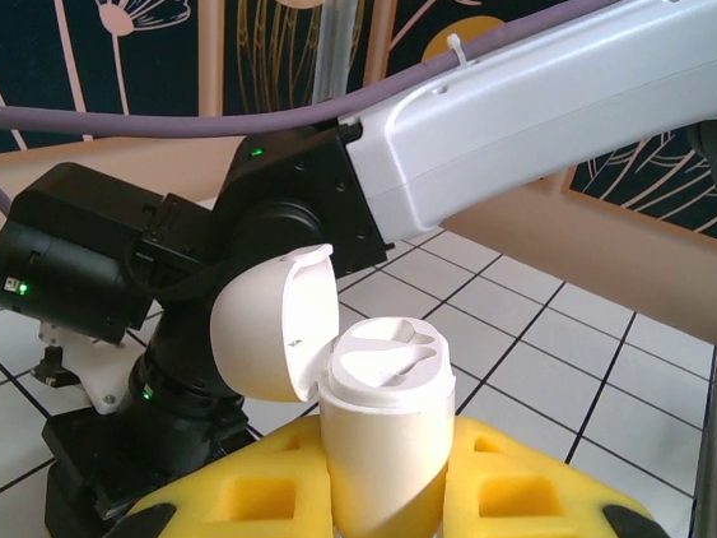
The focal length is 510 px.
What depth would a depth sensor at the camera report for the spot at pixel (29, 454), in mm? Roughly is fine.
Answer: roughly 368mm
Give the depth of the white egg-shaped plastic charging case seen at (386, 455) relative to the camera. Answer in mm. Roughly is fine.
Answer: roughly 69mm
Roughly how far is the white egg-shaped plastic charging case seen at (386, 455) from the spot at pixel (106, 301) in the actual scene, in mm? Roughly is fine.
Answer: roughly 186mm
What's the depth of the spot at pixel (553, 18) in this frame, in mm? Roughly is fine.
Answer: roughly 200mm
Please determine how far apart the spot at pixel (111, 508) and the spot at pixel (97, 247) are. Answer in mm. Roughly is fine.
Answer: roughly 122mm
What depth does the camera see the spot at pixel (111, 508) at, in mm? Roughly is fine.
Answer: roughly 235mm
What is the Euclidean distance between the spot at pixel (56, 43) and the spot at pixel (656, 343), in mm? Roughly is fine.
Answer: roughly 773mm
